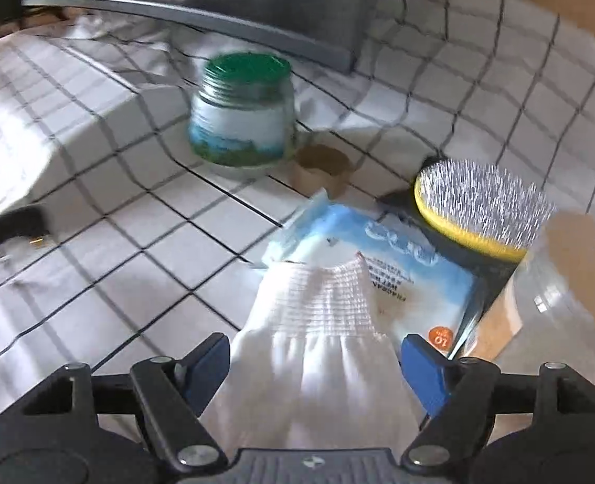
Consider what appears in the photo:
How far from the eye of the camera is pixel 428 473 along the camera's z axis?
0.171 ft

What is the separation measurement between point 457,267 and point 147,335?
0.585 ft

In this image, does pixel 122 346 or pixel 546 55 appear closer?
pixel 122 346

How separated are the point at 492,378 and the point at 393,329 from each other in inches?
4.43

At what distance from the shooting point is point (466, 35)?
0.296 meters

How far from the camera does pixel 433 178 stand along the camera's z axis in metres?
0.234

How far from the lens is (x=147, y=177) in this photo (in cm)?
28.8

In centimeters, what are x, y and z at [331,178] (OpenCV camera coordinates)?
(2.4, -4.6, 27.9)

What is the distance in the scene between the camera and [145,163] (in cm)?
29.3

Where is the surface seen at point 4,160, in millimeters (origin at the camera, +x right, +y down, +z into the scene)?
(-249, -70, 260)

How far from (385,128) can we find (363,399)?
0.246 metres

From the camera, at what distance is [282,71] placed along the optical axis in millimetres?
257

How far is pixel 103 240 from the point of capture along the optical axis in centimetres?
23.5

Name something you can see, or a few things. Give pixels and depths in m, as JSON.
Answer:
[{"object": "tan lid", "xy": [592, 293], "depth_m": 0.105}]

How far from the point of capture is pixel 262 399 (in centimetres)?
13.6

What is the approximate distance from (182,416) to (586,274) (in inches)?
5.18

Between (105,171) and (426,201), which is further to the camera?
(105,171)

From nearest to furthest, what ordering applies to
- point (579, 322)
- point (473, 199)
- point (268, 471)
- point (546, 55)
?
1. point (268, 471)
2. point (579, 322)
3. point (473, 199)
4. point (546, 55)
